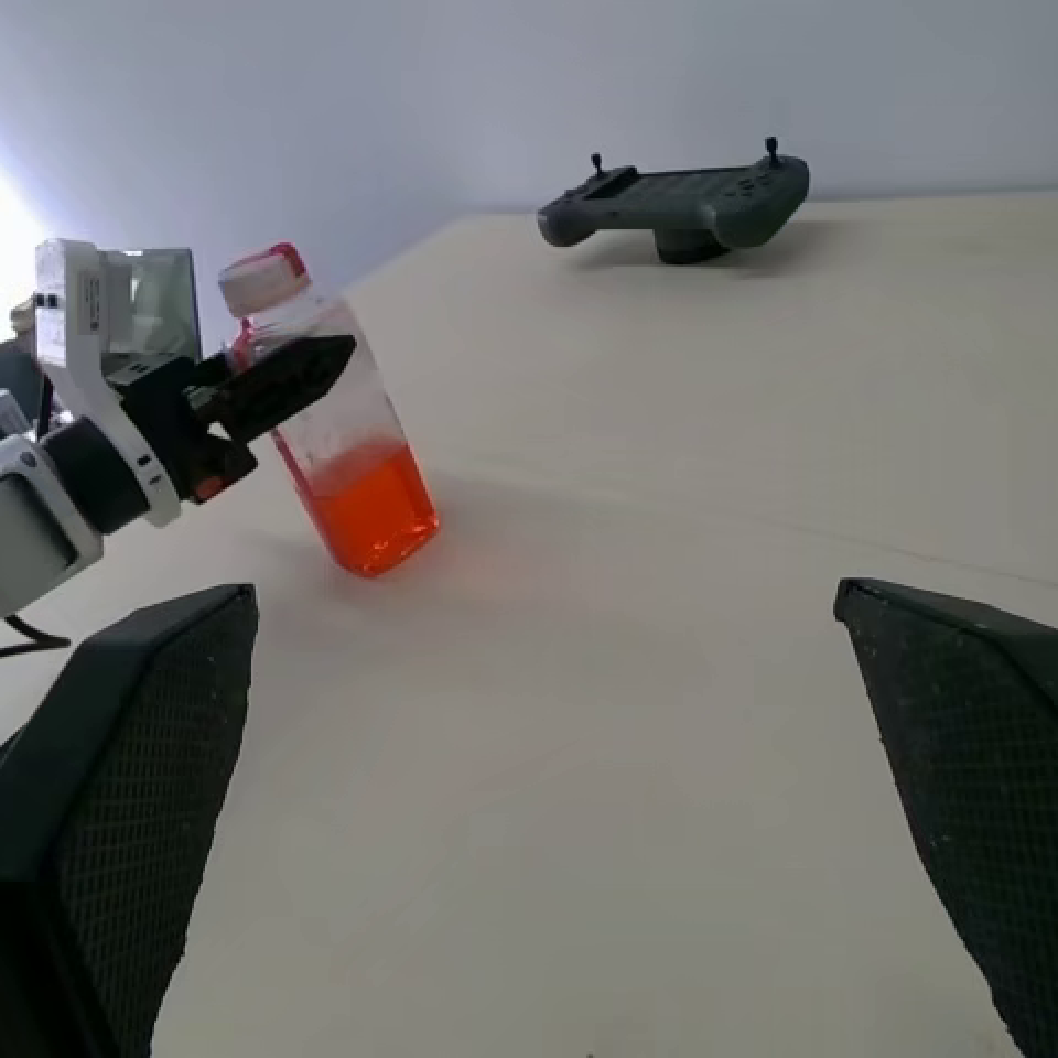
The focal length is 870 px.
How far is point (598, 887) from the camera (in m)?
0.25
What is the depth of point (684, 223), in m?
0.60
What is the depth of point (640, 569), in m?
0.36
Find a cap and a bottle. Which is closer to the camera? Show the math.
Cap: pixel (267, 276), depth ~ 37.2 cm
Bottle: pixel (347, 452), depth ~ 41.3 cm
Comparison: 37.2 < 41.3
Closer to the camera: cap
